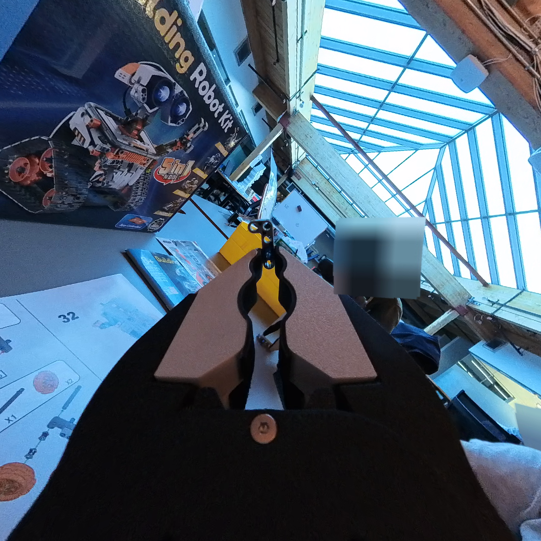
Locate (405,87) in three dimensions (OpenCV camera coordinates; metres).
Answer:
(2.755, -3.727, 4.629)

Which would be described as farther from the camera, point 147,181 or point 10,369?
point 147,181

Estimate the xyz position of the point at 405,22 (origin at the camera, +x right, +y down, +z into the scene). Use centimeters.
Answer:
(213.6, -393.5, 359.6)

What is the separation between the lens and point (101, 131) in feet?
0.616

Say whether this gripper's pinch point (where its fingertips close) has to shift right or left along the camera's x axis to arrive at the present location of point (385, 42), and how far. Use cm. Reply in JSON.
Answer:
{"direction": "right", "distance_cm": 206.1}

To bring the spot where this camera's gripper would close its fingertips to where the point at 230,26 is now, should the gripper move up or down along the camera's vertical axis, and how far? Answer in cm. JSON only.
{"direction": "up", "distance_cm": 466.1}

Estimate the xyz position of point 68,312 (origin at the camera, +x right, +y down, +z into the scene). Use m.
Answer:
(-0.154, 0.032, 0.173)

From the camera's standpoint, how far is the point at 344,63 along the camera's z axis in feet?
16.185

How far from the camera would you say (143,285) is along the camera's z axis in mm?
266

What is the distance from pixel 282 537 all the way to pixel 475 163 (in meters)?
7.052

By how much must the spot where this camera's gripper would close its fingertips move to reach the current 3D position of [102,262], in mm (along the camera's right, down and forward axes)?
(-178, 6, 88)

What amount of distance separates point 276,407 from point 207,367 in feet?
0.894

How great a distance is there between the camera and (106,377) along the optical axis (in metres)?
0.065

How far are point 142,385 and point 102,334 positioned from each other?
155 millimetres

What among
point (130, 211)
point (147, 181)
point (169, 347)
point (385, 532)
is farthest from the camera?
point (130, 211)

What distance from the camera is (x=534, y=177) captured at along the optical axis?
154.69 inches

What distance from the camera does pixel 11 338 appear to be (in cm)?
13.3

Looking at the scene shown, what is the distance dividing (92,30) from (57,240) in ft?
0.557

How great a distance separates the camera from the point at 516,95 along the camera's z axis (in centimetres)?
179.8

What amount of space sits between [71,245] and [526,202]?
21.785 ft

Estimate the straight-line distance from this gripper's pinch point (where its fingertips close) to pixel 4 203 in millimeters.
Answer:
213

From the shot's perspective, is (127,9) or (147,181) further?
(147,181)

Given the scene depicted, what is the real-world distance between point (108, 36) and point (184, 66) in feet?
0.209

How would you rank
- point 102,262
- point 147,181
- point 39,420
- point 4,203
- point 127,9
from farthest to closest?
point 147,181
point 102,262
point 4,203
point 127,9
point 39,420

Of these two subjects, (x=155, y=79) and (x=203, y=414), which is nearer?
(x=203, y=414)

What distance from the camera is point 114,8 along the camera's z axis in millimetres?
137

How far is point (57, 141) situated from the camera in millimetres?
170
